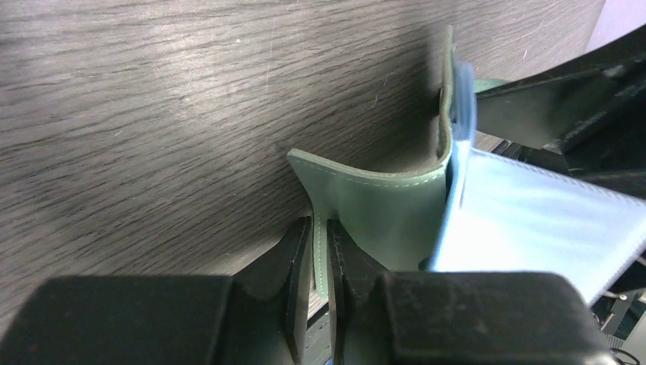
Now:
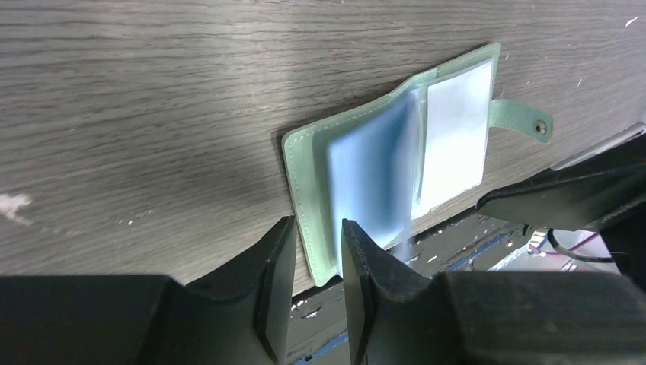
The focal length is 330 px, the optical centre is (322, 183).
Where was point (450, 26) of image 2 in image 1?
[387, 32]
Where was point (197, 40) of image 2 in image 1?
[6, 158]
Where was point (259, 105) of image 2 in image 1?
[147, 204]
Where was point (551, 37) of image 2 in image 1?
[497, 15]
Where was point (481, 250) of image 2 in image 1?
hidden
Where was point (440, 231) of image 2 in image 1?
hidden
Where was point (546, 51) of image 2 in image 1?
[493, 31]
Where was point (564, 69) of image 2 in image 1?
[510, 44]
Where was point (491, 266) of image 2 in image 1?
hidden
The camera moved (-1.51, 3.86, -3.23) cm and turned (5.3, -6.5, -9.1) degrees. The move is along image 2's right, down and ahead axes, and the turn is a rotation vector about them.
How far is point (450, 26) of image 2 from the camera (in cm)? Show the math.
In image 1: (387, 32)
Lens distortion: small
Without the rotation = (387, 32) rotated by (-5.3, 6.5, 9.1) degrees = (445, 78)
Shift in y = 78 − 26 = 52 px
Pixels from centre = 78 − 183 = -105 px
Depth = (focal length × move down − pixels from centre × move ahead) / shift = (330 × 3.86 − (-105) × (-3.23)) / 52 = (1273.8 − 339.15) / 52 = 934.65 / 52 = 18.0 cm
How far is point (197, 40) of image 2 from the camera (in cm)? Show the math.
In image 1: (6, 158)
Lens distortion: small
Without the rotation = (6, 158) rotated by (-5.3, 6.5, 9.1) degrees = (78, 147)
Shift in x = 78 − 197 = -119 px
Pixels from centre = 78 − 322 = -244 px
Depth = (focal length × move right − pixels from centre × move ahead) / shift = (330 × (-1.51) − (-244) × (-3.23)) / (-119) = (-498.3 − 788.12) / (-119) = -1286.42 / (-119) = 10.8 cm
